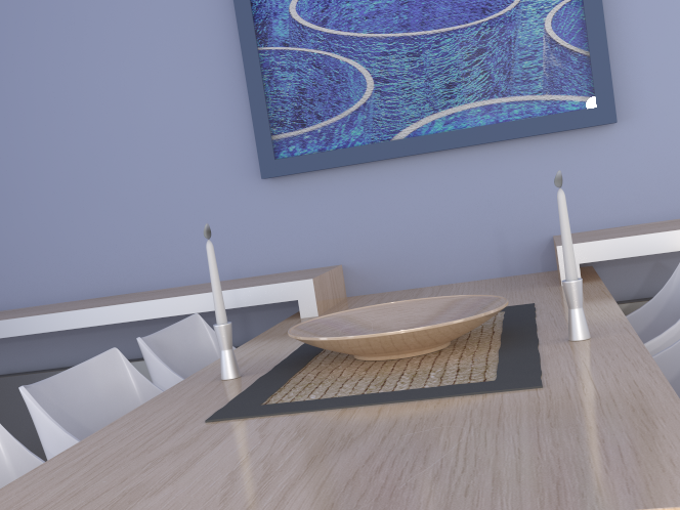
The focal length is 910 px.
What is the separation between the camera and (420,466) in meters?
1.16

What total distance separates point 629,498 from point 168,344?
1.95 m

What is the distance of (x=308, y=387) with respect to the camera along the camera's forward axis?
5.81ft

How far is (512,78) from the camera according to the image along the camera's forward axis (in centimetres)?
310

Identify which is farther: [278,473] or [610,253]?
[610,253]

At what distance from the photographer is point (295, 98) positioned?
3.26 m

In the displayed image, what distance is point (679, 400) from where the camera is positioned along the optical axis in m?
1.28

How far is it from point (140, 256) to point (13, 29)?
1.00 metres

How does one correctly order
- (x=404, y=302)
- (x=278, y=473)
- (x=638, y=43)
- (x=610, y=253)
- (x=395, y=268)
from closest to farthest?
(x=278, y=473), (x=404, y=302), (x=610, y=253), (x=638, y=43), (x=395, y=268)

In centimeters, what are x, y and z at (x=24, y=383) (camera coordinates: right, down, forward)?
(-124, 51, 357)

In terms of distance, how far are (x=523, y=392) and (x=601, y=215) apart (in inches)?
71.4

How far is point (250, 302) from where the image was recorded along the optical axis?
2949 millimetres

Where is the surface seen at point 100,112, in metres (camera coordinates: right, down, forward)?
(-0.91, -0.54, 3.49)

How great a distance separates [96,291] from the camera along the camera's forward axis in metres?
3.56

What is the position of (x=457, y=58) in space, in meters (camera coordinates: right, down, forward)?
(0.40, -0.67, 3.13)

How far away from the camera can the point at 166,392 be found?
6.42ft

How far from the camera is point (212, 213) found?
11.3ft

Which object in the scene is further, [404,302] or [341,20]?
[341,20]

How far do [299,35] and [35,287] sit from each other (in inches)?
57.0

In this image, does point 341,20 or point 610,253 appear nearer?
point 610,253

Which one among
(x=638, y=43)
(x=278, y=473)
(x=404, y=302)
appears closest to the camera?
(x=278, y=473)

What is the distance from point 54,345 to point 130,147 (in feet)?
2.79

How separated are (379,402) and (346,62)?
191 cm
